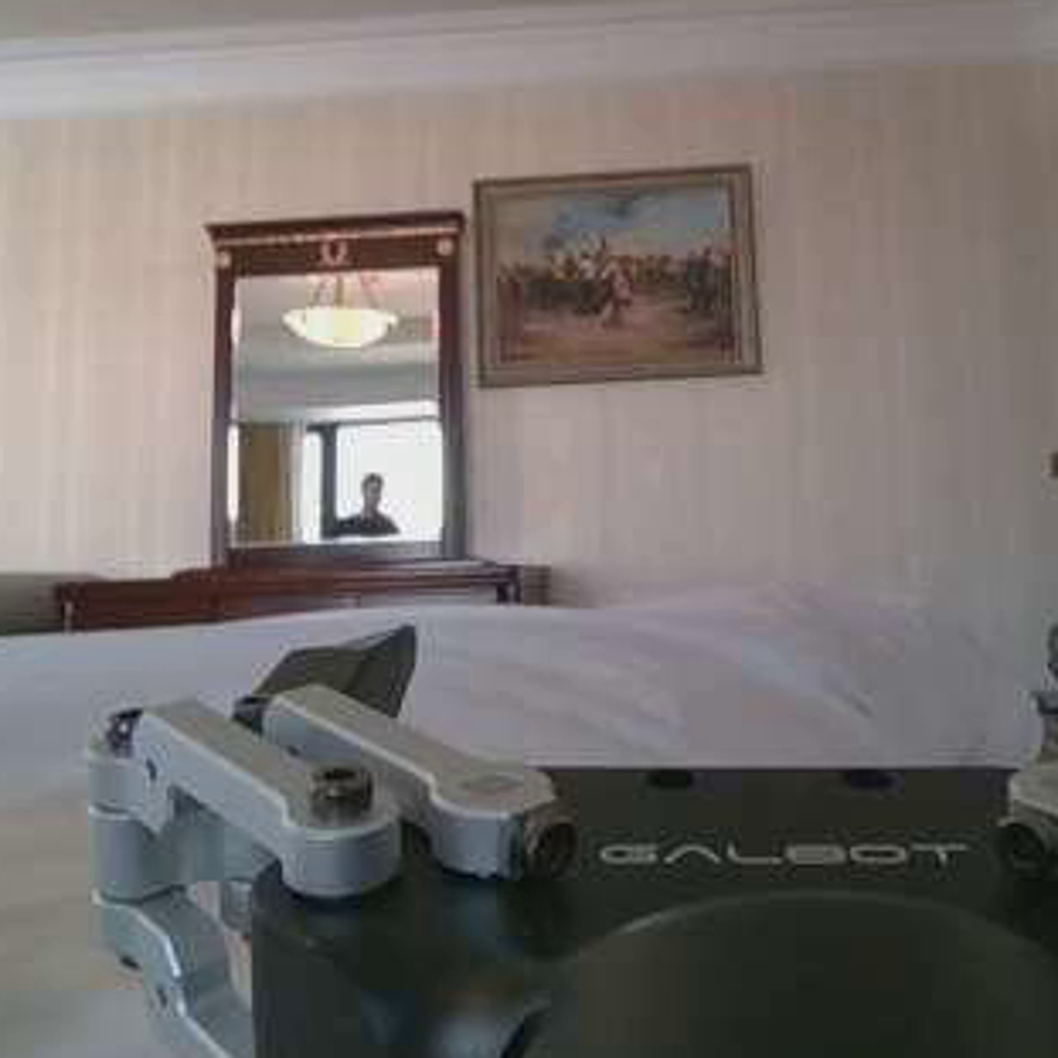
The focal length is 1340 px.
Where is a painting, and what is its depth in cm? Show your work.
Location: (614, 277)
Edges: (479, 283), (755, 269)
Size in pixels = sqrt((755 - 479)^2 + (283 - 269)^2) = 276 px
Physical size: about 78.2 cm
Depth = focal length * physical size / size in pixels = 1340 * 78.2 / 276 = 379.7 cm
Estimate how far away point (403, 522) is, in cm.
368.2
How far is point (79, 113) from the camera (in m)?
3.965
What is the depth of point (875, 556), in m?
3.622
